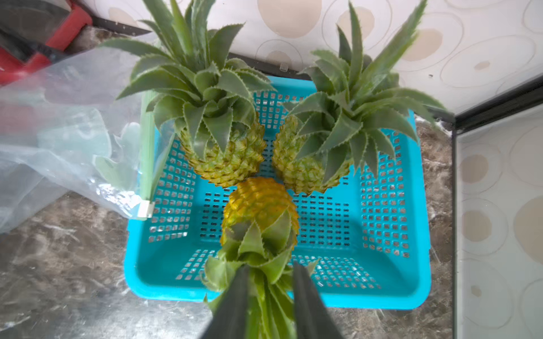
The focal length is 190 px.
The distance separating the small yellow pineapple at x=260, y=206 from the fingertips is 11.0 cm.
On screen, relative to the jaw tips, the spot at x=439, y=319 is lower.
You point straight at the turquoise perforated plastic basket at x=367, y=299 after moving 11.0 cm to the right and 13.5 cm down.
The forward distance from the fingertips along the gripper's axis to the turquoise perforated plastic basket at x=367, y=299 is 7.1 cm.
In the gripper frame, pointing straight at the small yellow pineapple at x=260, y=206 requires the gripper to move down.
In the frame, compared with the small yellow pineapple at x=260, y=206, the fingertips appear lower.
